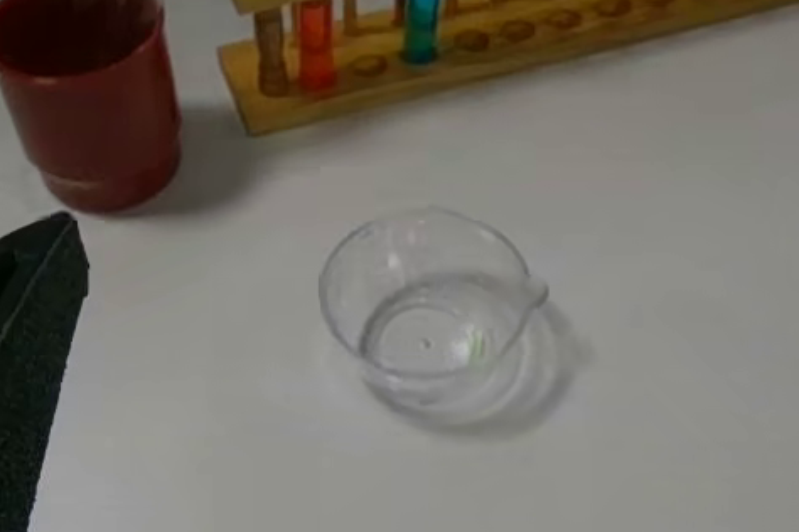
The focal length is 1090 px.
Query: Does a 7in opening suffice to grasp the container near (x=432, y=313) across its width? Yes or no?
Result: Yes.
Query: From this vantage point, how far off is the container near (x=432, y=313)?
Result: ~484mm.
